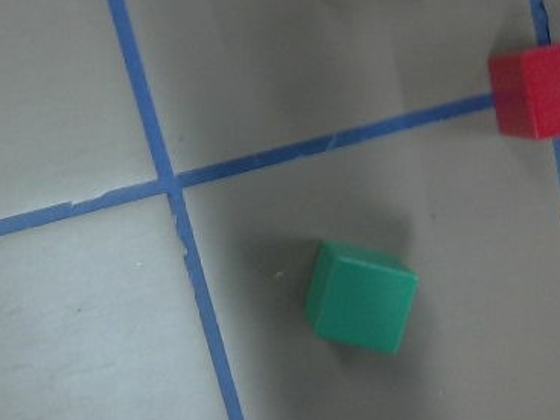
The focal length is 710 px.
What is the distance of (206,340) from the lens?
0.453 metres

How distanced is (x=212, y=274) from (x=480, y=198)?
0.572ft

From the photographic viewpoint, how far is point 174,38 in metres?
0.419

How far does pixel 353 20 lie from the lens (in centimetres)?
42.9

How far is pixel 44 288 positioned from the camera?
1.432ft

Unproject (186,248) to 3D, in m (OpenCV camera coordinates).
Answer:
(-0.059, 0.025, 0.442)

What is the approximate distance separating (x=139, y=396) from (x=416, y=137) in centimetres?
24.2

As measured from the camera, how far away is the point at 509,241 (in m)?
0.463

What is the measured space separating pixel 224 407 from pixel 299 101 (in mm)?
203

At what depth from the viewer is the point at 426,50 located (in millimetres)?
437

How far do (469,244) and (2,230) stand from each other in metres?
0.294

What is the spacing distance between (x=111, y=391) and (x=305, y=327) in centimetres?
13.2

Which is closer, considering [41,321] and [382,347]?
[382,347]

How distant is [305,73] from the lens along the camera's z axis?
431 mm

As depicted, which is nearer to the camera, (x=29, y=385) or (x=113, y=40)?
(x=113, y=40)

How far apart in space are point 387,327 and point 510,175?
0.130 metres

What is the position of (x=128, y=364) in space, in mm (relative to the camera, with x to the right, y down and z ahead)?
(-98, 100, 451)

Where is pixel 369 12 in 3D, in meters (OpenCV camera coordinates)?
(0.053, -0.118, 0.429)

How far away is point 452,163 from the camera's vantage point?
45.1cm

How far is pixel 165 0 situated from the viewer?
41.5cm
